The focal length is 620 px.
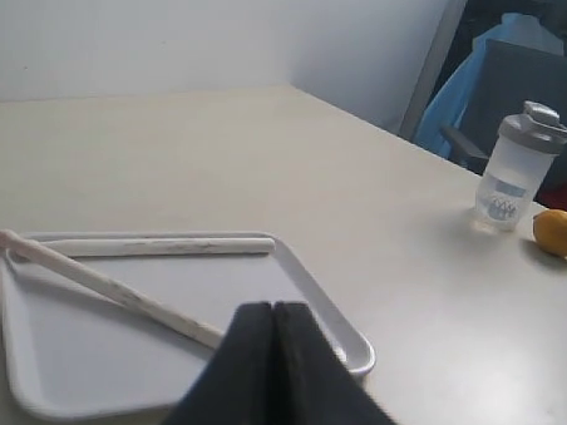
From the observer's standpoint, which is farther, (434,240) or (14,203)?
(434,240)

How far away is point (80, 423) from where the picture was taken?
1.185 ft

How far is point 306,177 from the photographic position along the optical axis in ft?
2.537

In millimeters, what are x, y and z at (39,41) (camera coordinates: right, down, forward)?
(-292, -204, 727)

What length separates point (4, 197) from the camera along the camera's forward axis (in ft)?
1.797

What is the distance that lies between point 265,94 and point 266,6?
0.475 feet

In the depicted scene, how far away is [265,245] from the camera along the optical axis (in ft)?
1.901

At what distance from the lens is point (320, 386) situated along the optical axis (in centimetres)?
8.6

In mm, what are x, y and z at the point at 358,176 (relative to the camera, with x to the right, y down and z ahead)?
(100, -49, 824)

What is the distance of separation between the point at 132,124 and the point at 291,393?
0.729 m

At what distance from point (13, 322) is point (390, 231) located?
42.0cm

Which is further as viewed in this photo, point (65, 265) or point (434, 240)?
point (434, 240)

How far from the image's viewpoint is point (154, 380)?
0.402 m

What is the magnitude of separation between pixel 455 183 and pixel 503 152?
145 mm

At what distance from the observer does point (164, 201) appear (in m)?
0.619

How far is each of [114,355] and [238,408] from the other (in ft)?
1.161

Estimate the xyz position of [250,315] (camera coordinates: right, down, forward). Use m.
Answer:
(-0.006, 0.018, 0.109)

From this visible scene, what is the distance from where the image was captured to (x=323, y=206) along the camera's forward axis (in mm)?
712

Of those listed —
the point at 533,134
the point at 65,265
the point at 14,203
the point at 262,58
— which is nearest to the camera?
the point at 65,265

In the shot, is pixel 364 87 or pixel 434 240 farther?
pixel 364 87

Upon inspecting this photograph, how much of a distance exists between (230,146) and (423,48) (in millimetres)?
845

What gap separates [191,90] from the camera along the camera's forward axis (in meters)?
0.957

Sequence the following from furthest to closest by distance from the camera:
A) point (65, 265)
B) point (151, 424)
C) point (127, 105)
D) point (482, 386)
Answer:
point (127, 105), point (482, 386), point (65, 265), point (151, 424)
